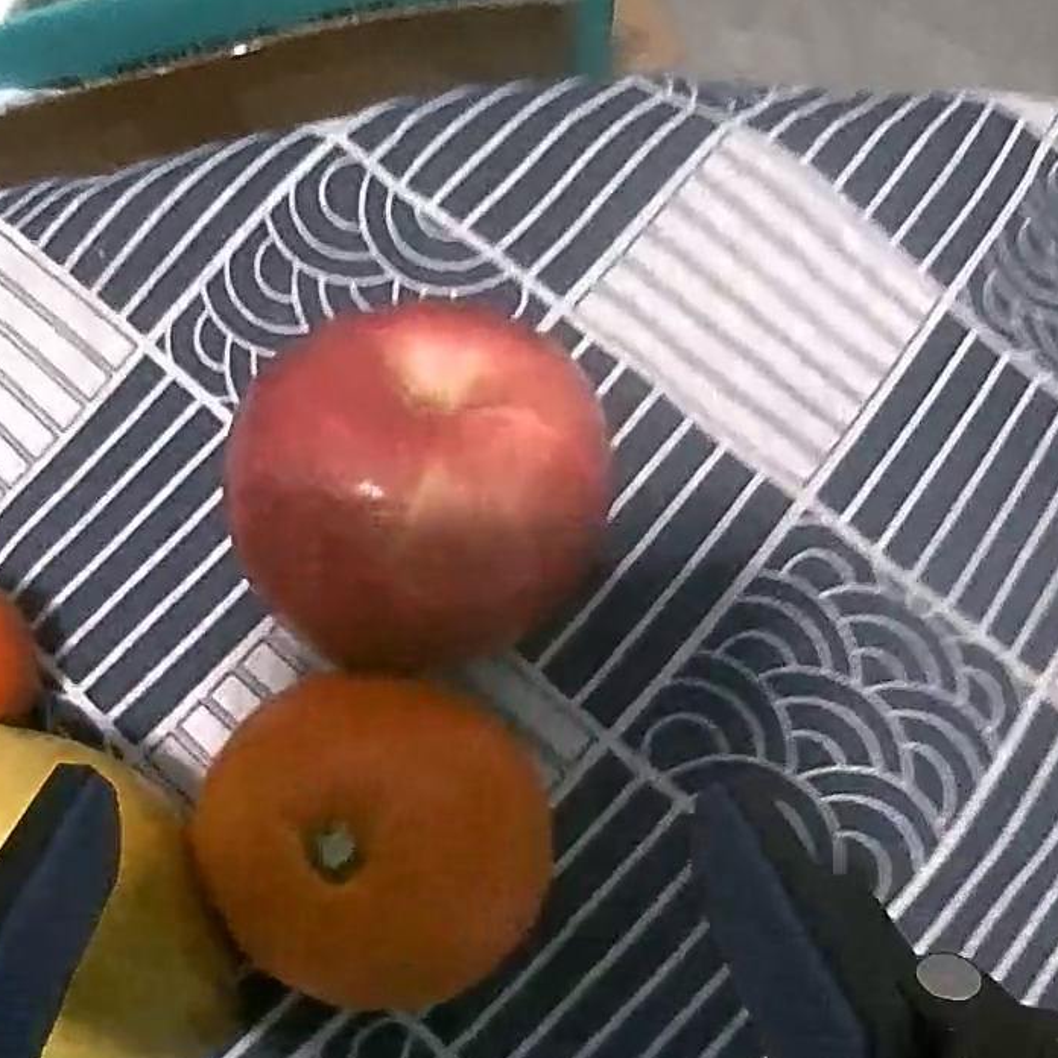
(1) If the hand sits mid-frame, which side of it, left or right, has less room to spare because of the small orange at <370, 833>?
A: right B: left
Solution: B
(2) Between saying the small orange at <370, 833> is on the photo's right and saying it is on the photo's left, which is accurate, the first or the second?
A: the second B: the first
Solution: A
